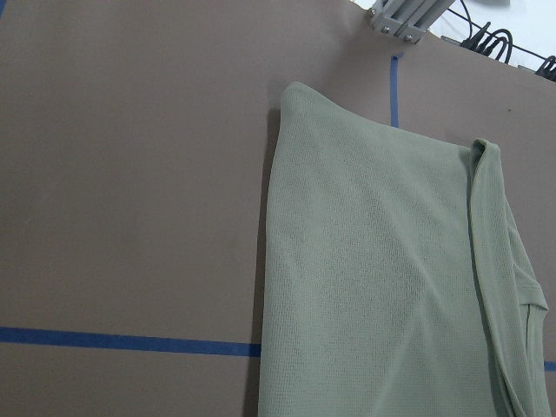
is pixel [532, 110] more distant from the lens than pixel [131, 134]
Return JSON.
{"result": true}
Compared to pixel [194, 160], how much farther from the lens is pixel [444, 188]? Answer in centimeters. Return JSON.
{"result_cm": 9.7}
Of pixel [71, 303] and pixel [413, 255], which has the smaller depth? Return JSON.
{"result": "pixel [71, 303]"}
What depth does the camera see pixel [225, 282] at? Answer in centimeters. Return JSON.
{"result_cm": 33.6}
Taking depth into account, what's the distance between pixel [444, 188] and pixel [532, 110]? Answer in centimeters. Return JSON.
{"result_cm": 22.7}
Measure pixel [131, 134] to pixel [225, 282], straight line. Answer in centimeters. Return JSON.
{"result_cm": 15.0}
